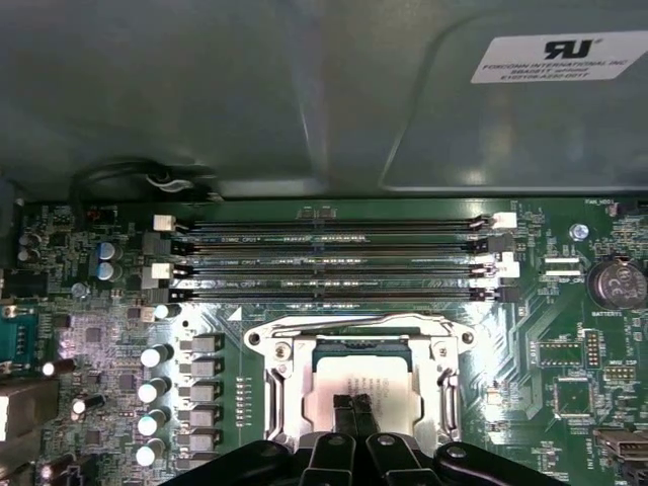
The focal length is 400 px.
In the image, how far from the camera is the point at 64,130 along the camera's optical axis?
4.59 inches

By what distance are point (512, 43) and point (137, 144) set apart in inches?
4.39

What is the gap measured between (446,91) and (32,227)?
19.4 cm

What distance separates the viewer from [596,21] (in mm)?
67

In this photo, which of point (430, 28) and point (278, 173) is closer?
point (430, 28)

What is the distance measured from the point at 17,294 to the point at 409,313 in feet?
0.550

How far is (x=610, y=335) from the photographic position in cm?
17.5

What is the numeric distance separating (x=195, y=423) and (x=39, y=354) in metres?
0.081

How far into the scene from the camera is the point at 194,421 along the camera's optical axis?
0.557 ft

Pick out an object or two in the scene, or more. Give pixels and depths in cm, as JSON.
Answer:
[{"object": "cpu cover", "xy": [286, 400], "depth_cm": 17.1}, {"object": "round coin battery", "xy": [616, 284], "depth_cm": 17.2}]

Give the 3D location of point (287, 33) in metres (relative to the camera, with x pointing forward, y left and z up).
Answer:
(0.074, 0.007, 0.040)

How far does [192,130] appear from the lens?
4.69 inches

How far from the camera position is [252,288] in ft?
0.594

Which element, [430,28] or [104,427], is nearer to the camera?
[430,28]

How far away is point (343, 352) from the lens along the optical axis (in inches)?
6.74

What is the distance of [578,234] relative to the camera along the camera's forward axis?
0.590ft

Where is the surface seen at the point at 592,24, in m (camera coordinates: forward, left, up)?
(0.068, -0.046, 0.038)

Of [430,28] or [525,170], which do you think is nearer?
[430,28]
